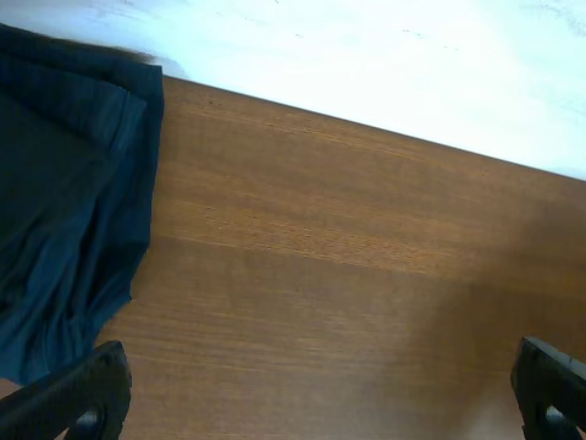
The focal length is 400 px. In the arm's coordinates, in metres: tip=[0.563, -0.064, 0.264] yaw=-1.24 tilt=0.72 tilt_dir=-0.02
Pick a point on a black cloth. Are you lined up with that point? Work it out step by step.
Black cloth: pixel (48, 104)
Spot straight below the gripper: (232, 320)
Gap right in the picture ≈ -0.150 m
Gap up in the picture ≈ 0.158 m
Picture right, in the arm's axes = (cos(yaw), sin(yaw)) = (cos(-1.24), sin(-1.24)) = (0.325, -0.946)
Picture up, in the arm's axes = (-sin(yaw), cos(yaw)) = (0.946, 0.325)
Move = gap right · picture right + gap up · picture up = -0.150 · (0.325, -0.946) + 0.158 · (0.946, 0.325) = (0.101, 0.193) m
New position = tip + move = (0.563, -0.064) + (0.101, 0.193) = (0.664, 0.129) m
Distance to move = √(0.101² + 0.193²) = 0.218 m
Lined up (within 0.02 m)? 0.218 ≥ 0.02, so no
